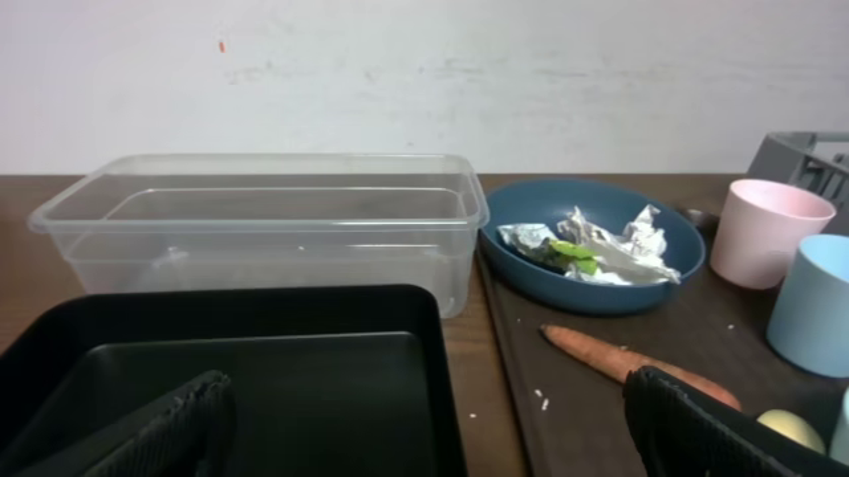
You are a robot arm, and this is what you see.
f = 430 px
Of the two objects the black tray at (328,353) and the brown tray at (699,333), the closer one to the fingertips is the black tray.
Horizontally, the gripper falls on this side of the cup at (759,251) in the photo: left
The way the cup at (759,251) must go, vertically in the frame, to land at the brown tray at (699,333) is down.
